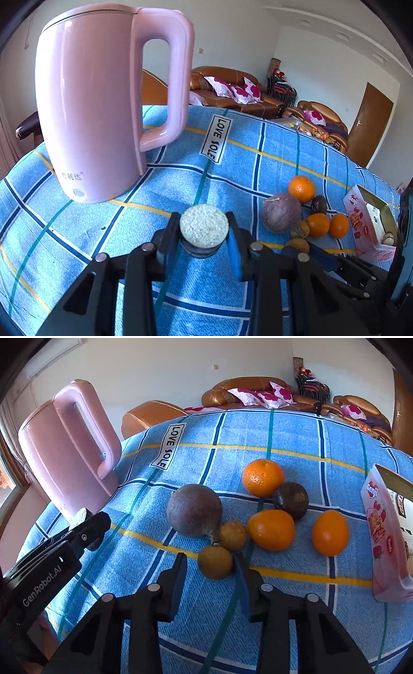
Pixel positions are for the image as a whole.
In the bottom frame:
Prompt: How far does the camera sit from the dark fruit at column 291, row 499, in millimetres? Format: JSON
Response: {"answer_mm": 129}

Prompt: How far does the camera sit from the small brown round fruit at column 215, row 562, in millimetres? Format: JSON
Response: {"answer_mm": 109}

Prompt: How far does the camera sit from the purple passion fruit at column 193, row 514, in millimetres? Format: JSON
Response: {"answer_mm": 119}

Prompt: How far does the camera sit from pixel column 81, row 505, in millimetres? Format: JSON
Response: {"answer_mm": 199}

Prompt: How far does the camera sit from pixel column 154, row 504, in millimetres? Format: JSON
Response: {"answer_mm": 182}

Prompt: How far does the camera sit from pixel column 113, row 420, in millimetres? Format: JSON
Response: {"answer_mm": 1464}

